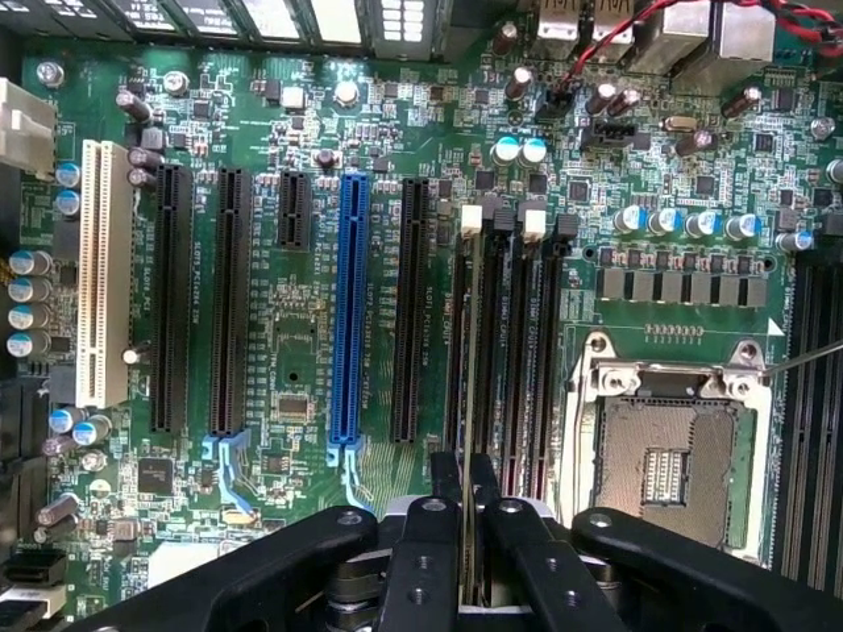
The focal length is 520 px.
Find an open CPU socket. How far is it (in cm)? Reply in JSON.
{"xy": [665, 454], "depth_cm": 18.7}
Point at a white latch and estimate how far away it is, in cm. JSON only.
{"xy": [470, 219], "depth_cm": 16.4}
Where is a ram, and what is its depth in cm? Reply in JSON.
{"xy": [465, 394], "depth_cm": 18.3}
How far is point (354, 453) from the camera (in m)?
0.173
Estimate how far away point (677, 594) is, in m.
0.089
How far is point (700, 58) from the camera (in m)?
0.163
